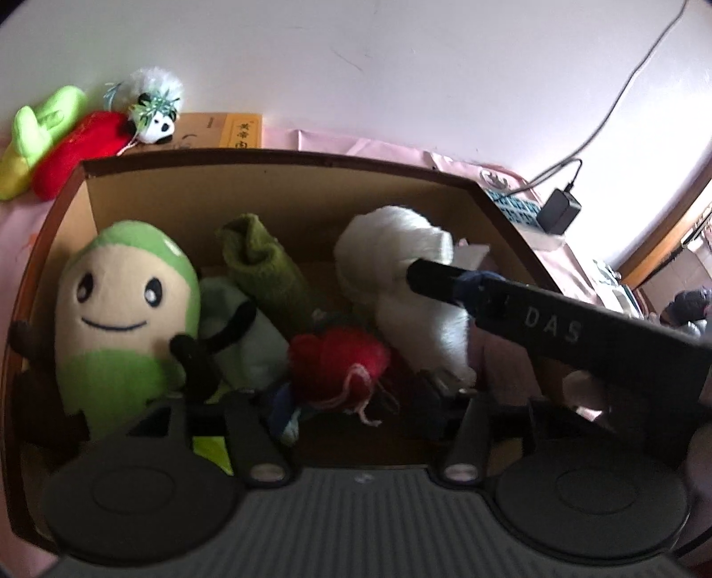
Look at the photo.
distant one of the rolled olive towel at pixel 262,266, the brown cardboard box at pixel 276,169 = brown cardboard box
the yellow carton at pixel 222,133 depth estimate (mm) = 363
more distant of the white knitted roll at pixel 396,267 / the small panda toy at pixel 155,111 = small panda toy
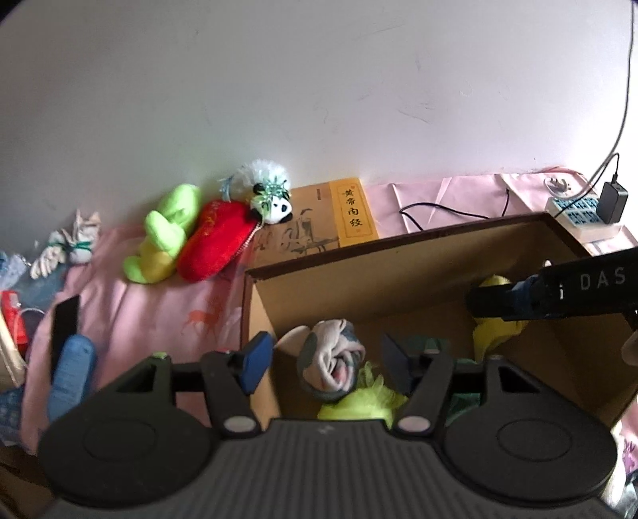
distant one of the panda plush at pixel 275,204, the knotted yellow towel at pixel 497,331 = panda plush
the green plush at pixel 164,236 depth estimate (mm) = 363
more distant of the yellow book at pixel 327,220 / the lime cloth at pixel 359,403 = yellow book
